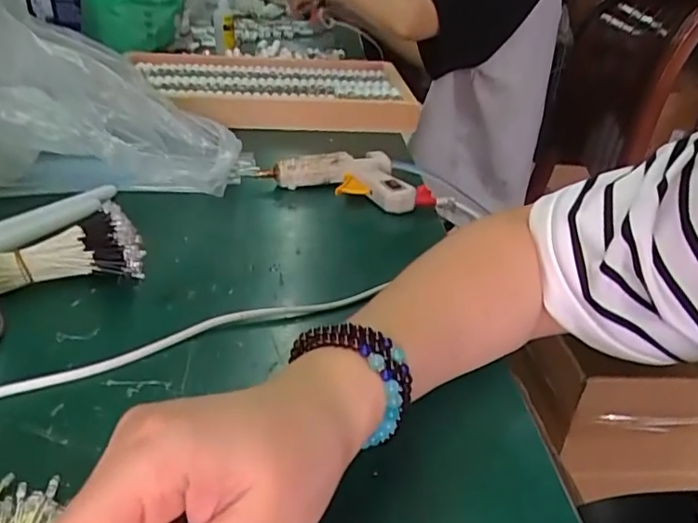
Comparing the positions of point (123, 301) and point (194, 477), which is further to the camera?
point (123, 301)

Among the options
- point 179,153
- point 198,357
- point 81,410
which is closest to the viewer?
point 81,410

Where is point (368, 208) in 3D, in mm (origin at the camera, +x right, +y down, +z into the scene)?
(18, -49, 524)

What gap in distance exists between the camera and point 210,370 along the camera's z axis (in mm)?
317

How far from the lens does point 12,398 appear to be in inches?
11.32

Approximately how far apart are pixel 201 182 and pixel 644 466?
77.9 centimetres

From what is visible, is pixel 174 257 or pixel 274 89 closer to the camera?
pixel 174 257

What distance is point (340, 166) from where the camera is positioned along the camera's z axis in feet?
1.810

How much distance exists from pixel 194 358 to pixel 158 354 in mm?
21

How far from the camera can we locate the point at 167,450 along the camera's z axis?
155 mm

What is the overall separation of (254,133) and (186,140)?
18.6 centimetres

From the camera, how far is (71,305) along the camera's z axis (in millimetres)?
364

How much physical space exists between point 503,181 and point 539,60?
0.224 m

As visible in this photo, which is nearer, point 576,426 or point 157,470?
point 157,470

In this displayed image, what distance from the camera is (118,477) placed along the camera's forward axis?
5.84 inches

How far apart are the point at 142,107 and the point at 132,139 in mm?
43

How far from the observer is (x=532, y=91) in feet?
3.374

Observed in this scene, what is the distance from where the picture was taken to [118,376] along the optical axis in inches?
12.07

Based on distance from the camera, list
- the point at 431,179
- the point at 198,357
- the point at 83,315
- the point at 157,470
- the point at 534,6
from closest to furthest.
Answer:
the point at 157,470, the point at 198,357, the point at 83,315, the point at 431,179, the point at 534,6

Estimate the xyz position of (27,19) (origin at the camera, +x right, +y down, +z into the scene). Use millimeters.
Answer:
(-311, -235, 539)

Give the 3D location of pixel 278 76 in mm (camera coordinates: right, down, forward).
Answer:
(-108, -283, 854)

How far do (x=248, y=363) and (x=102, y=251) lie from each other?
0.136m

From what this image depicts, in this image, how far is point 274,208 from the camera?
1.701 feet
